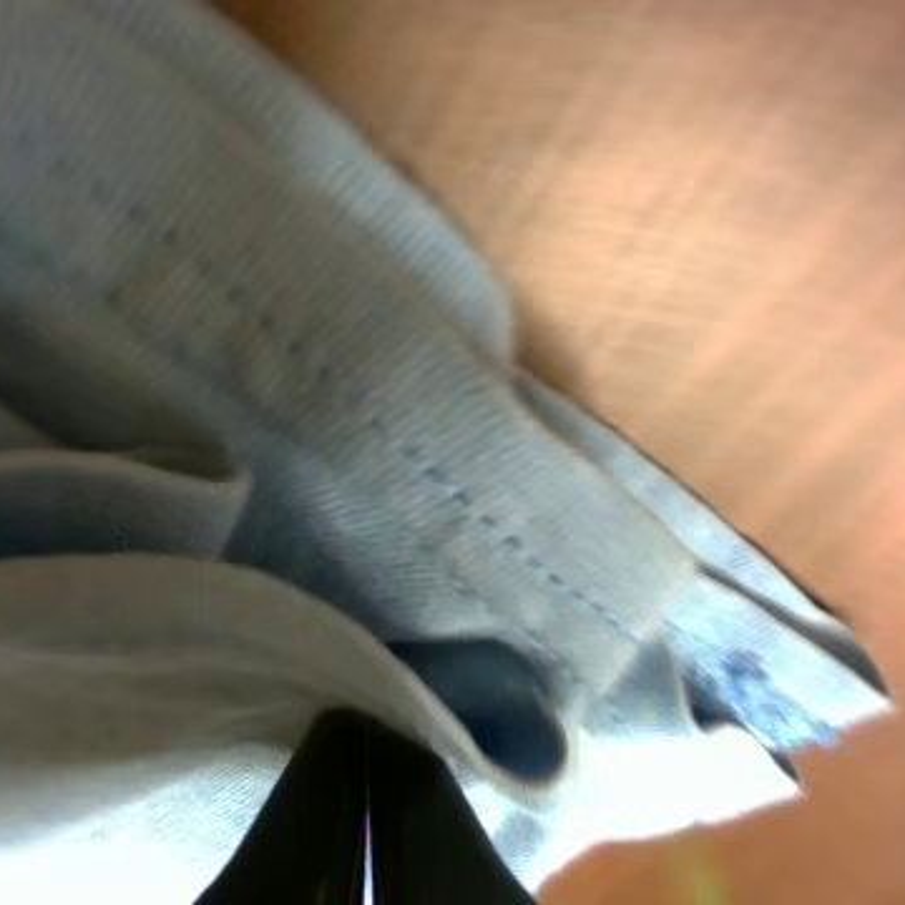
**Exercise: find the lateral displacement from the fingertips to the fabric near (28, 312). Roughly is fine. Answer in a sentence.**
The lateral move that lines the hand up with the fabric near (28, 312) is 1 inch to the left.

